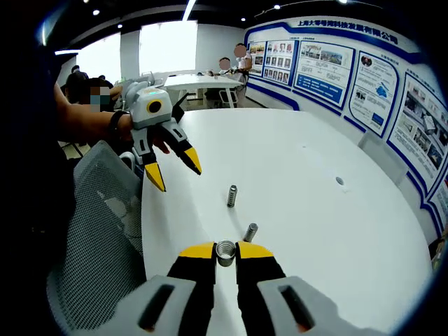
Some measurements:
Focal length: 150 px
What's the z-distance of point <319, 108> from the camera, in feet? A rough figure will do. About 6 ft
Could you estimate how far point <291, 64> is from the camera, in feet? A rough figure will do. About 7 ft
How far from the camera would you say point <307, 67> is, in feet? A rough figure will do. About 6 ft
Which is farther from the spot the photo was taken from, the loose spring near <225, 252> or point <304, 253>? Point <304, 253>
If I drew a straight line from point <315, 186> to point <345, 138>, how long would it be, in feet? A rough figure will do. About 2 ft
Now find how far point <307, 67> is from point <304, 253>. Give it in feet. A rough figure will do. About 9 ft
